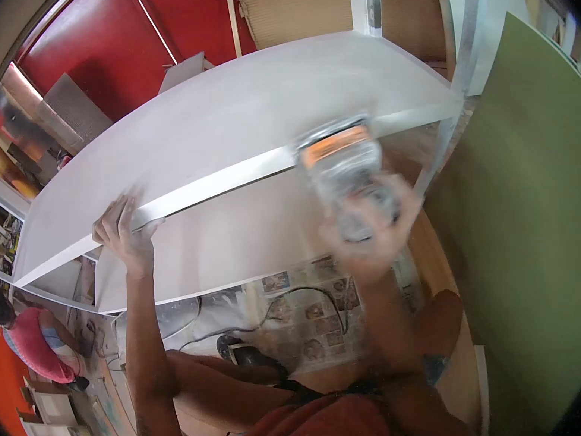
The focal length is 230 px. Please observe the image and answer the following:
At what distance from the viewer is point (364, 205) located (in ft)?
0.656

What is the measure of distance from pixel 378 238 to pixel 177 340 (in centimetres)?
93.7

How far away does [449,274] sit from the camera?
705 millimetres

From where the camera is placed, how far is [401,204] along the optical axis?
0.214m

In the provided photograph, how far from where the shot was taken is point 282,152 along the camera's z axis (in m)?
0.267

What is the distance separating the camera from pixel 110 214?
265 millimetres

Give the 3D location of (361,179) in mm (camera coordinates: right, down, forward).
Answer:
(76, -40, 233)

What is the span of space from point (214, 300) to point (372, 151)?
0.815m

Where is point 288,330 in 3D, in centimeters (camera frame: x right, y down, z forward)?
(-0.4, 40.6, 75.4)

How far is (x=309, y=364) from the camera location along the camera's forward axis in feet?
2.238

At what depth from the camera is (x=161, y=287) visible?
0.801 meters

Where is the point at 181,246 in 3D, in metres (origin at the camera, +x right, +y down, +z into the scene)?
(-0.435, 0.115, 0.835)

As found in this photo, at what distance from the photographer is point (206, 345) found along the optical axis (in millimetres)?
741

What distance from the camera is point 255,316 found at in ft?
2.568
